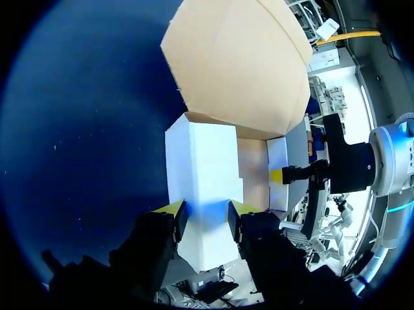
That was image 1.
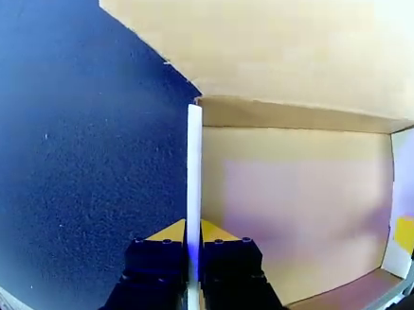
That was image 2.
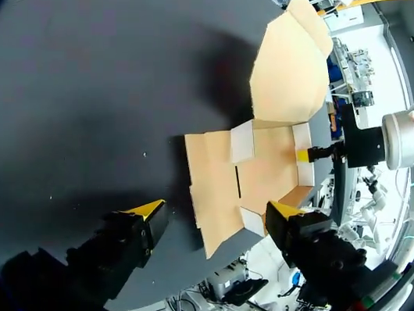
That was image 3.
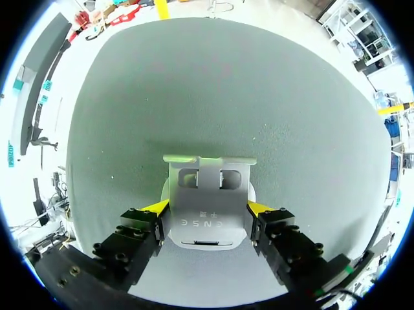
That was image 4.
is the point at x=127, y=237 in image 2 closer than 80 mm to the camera No.
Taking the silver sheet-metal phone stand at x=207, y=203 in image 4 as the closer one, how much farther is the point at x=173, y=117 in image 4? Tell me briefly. It's 38 mm farther away.
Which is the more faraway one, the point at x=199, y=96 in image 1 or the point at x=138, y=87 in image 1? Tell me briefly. The point at x=138, y=87 in image 1.
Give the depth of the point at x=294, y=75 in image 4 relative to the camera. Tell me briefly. Its depth is about 138 mm.
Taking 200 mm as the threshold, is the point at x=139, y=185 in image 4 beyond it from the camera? No.
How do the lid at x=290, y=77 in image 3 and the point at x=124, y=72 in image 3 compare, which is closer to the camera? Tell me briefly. The point at x=124, y=72 in image 3, I think.
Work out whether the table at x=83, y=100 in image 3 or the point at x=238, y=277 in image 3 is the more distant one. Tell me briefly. The point at x=238, y=277 in image 3 is more distant.
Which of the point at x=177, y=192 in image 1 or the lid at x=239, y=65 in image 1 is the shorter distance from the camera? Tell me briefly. The closer one is the lid at x=239, y=65 in image 1.
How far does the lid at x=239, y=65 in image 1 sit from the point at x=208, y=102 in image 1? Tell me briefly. 39 mm or so.
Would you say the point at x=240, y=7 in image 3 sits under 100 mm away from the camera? No.
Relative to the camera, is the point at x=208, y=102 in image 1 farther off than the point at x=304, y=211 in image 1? No.
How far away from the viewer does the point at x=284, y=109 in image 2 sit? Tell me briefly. It's roughly 114 mm from the lens.
